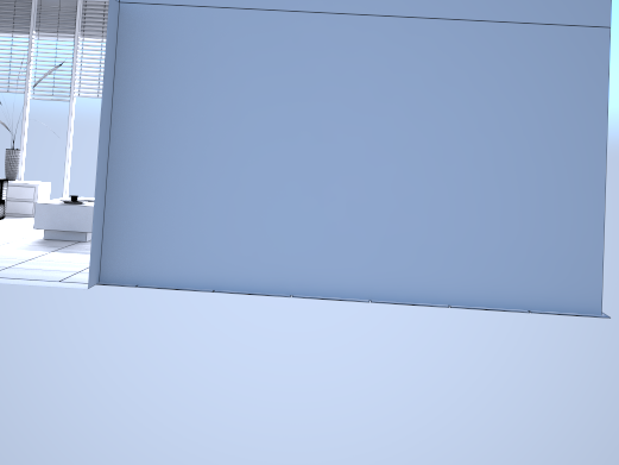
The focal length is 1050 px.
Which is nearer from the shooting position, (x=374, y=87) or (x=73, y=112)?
(x=374, y=87)

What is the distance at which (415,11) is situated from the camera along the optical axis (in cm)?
814

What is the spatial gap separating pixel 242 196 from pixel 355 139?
3.26ft

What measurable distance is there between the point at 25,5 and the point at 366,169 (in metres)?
8.36

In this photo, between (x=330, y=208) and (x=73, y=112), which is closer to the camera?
(x=330, y=208)

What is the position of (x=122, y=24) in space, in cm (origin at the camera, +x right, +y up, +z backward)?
(-149, 164, -822)

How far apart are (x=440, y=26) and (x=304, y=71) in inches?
44.5

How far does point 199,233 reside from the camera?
27.3 ft

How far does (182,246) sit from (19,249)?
2704 mm

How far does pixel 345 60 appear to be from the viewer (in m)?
8.19

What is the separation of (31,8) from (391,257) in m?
8.29

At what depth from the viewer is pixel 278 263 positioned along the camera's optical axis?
833 centimetres

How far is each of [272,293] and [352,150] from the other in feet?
4.16

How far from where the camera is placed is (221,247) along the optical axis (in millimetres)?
8338

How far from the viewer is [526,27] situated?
8.12 meters

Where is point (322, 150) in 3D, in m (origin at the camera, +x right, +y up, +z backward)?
(0.10, 0.64, -8.25)

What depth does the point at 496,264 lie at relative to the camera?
8278 millimetres

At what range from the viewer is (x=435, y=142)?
822cm

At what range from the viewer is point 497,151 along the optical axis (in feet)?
26.9

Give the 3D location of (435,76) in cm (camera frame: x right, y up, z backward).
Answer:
(99, 121, -818)

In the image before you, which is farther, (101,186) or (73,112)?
(73,112)
